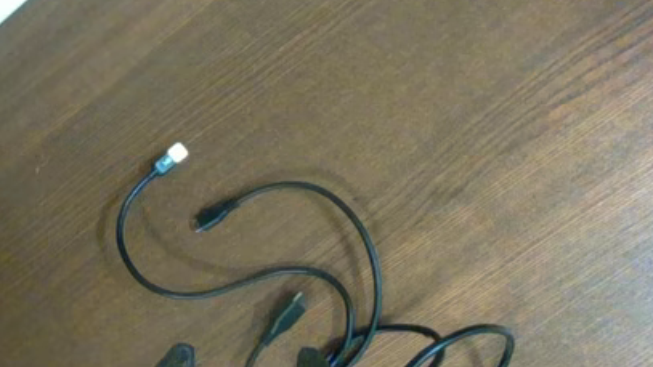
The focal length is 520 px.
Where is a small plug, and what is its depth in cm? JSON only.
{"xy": [287, 316], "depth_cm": 41.7}
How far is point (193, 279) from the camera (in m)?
0.455
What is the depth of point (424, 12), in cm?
43.4
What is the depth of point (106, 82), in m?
0.510
